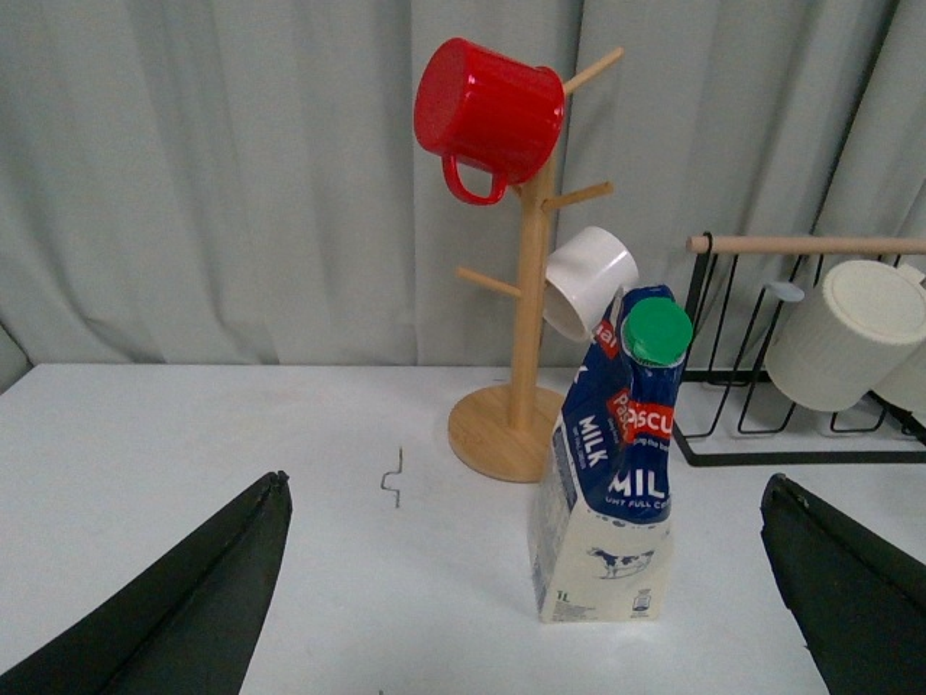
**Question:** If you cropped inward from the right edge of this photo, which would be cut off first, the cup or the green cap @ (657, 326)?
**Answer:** the green cap

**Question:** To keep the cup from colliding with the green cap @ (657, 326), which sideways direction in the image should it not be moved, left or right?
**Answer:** right

